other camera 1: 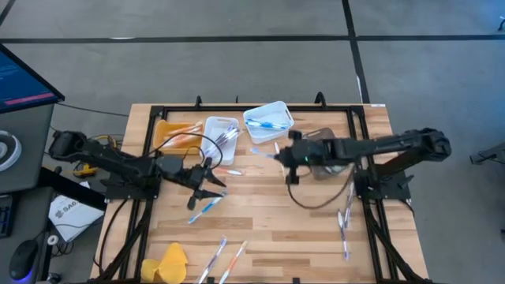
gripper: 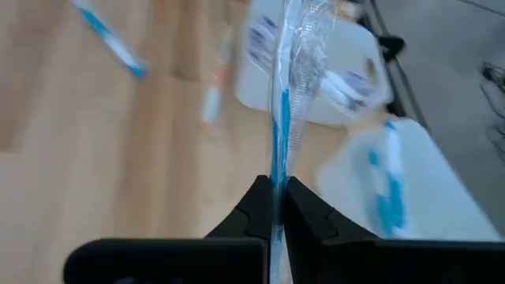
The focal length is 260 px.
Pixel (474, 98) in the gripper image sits 2304 mm from the camera.
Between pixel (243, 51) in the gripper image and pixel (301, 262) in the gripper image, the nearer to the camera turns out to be pixel (301, 262) in the gripper image.
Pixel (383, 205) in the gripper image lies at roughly 288 mm from the camera.
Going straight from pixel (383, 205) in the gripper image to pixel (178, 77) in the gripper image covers 293 mm.
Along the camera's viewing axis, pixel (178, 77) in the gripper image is 333 mm out.
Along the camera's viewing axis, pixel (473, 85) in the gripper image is 2397 mm out.
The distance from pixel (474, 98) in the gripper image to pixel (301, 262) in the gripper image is 3026 mm.
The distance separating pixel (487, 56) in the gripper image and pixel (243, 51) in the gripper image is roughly 3558 mm.
